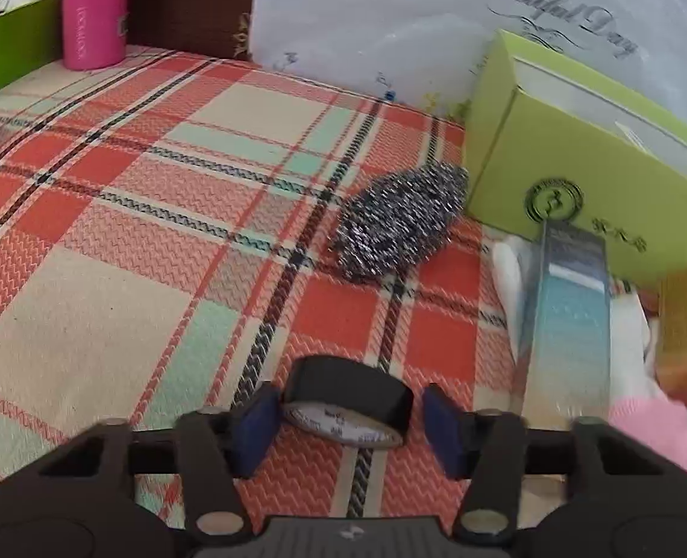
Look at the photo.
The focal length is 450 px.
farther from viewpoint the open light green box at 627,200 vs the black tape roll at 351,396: the open light green box
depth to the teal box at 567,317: 7.3 in
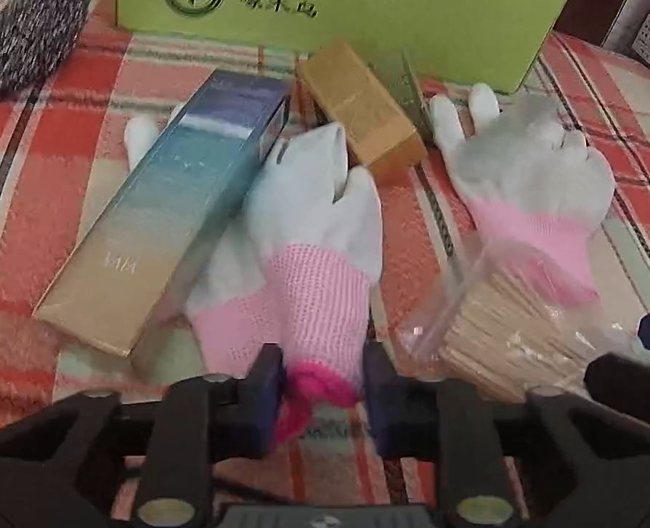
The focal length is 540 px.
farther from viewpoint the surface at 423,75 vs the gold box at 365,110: the surface at 423,75
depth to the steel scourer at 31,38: 8.7 in
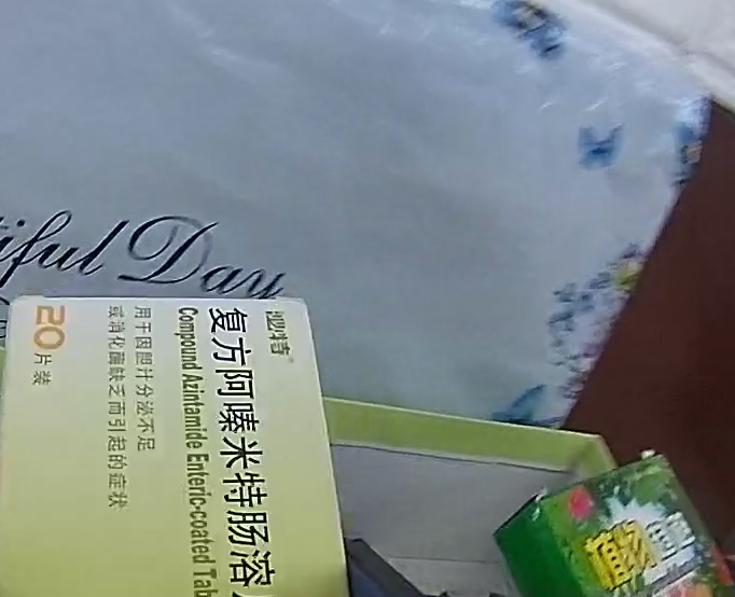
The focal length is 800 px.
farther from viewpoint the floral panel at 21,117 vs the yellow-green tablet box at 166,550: the floral panel
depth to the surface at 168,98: 9.1 in
